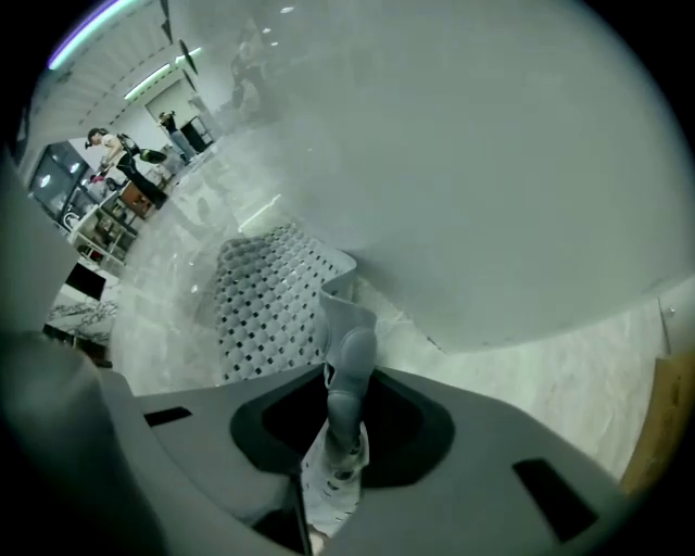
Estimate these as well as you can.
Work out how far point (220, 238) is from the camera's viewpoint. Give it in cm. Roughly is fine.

48 centimetres.

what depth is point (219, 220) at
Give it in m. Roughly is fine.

0.52 metres.

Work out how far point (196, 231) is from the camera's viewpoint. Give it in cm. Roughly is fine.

55 centimetres.

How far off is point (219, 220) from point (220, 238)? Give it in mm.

106 millimetres.

